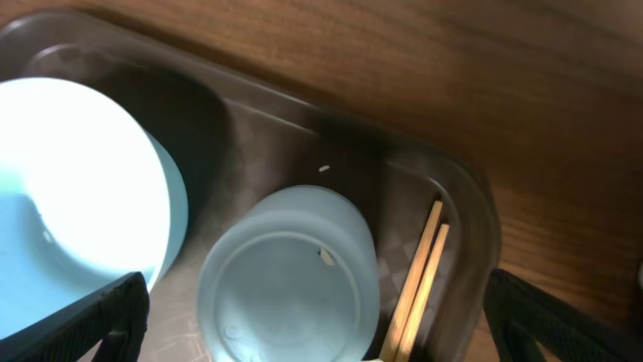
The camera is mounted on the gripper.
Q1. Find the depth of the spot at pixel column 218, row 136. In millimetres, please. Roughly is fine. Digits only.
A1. 188

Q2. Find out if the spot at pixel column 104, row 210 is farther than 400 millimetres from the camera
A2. No.

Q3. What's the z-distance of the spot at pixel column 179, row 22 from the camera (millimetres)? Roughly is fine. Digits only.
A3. 193

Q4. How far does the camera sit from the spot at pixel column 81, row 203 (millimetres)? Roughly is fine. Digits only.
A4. 183

